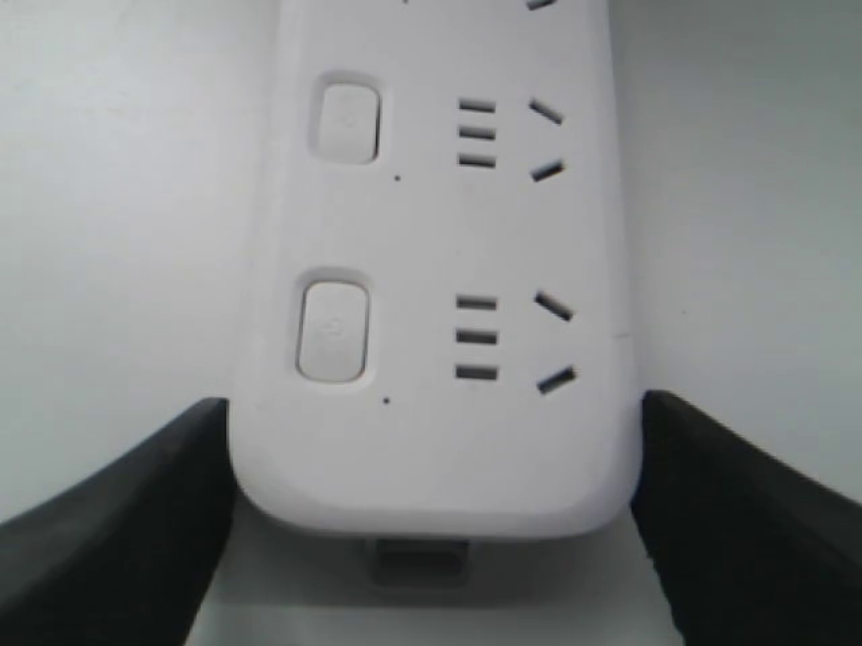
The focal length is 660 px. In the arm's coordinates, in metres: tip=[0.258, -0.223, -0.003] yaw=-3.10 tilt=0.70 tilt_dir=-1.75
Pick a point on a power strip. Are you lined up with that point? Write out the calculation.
Power strip: at (435, 386)
Going straight down, the gripper lands at: (438, 469)
Error right in the picture ≈ -0.002 m
Error up in the picture ≈ 0.013 m
Picture right, in the arm's axes = (cos(yaw), sin(yaw)) = (cos(-3.10), sin(-3.10)) = (-0.999, -0.042)
Picture up, in the arm's axes = (-sin(yaw), cos(yaw)) = (0.042, -0.999)
Move = error right · picture right + error up · picture up = -0.002 · (-0.999, -0.042) + 0.013 · (0.042, -0.999) = (0.003, -0.013) m
Target = tip + move = (0.258, -0.223) + (0.003, -0.013) = (0.261, -0.236) m
Length of the move = √(0.003² + (-0.013)²) = 0.013 m
Lined up (within 0.02 m)? 0.013 < 0.02, so yes
